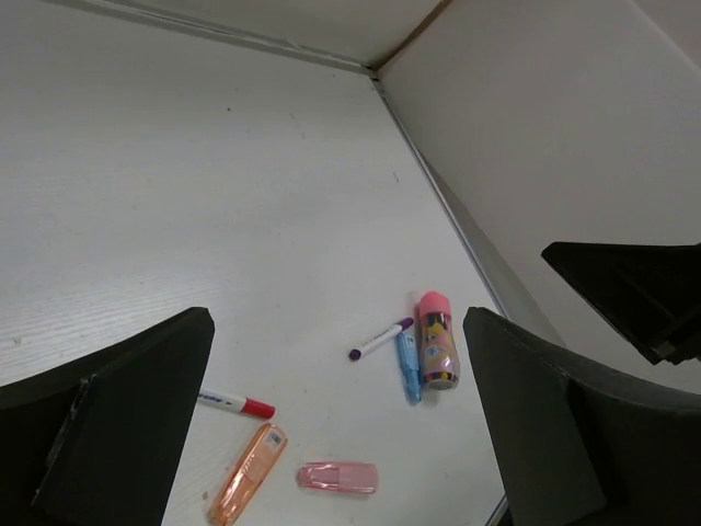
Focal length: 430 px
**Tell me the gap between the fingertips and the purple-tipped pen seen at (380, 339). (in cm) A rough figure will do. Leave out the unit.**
37

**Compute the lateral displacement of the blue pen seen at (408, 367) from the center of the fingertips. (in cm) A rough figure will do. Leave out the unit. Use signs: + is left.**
-7

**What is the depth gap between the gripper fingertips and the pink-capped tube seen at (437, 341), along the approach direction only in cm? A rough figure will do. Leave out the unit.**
19

